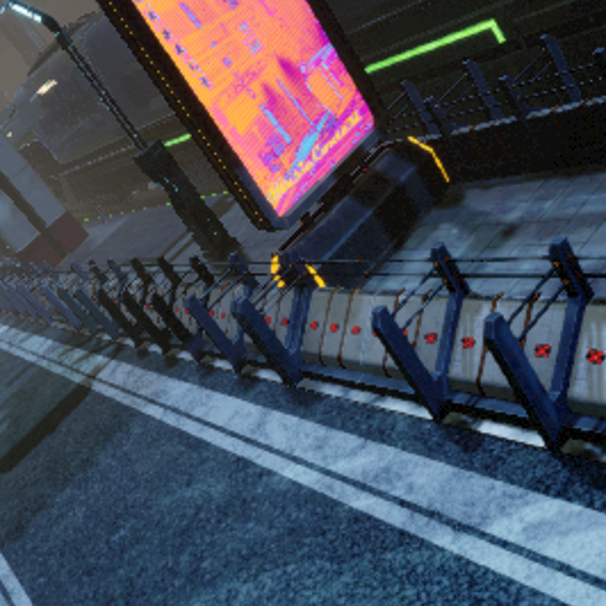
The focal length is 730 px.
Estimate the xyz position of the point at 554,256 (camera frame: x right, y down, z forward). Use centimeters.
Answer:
(180, -31, 572)

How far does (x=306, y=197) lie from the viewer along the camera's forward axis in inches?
377

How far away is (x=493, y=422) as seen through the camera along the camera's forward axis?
21.1 ft

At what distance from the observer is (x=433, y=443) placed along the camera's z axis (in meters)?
6.66

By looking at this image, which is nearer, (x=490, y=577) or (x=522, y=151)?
(x=490, y=577)

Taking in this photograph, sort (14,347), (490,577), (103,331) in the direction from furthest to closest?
(14,347) > (103,331) > (490,577)

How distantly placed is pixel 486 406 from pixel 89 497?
5545 millimetres

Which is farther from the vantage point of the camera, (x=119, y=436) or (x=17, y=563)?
(x=119, y=436)

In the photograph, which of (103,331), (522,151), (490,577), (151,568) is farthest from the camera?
(103,331)

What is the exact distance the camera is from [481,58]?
35.0 feet

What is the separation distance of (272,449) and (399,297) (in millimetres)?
2140

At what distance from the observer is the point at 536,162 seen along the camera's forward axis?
9.64 metres

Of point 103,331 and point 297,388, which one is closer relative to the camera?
point 297,388

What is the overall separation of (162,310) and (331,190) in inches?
114

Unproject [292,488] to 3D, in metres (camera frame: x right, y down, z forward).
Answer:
(-0.13, 1.87, 7.19)

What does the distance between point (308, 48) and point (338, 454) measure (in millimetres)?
8054

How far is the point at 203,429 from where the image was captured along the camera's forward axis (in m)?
9.13

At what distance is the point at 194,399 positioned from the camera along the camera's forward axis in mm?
9929

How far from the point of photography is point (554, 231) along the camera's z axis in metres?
8.41

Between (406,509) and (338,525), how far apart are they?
2.15 ft

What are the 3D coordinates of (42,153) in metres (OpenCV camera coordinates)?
(-9.31, -5.22, 25.19)

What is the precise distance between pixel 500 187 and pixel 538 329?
13.8 feet

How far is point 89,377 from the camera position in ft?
42.8
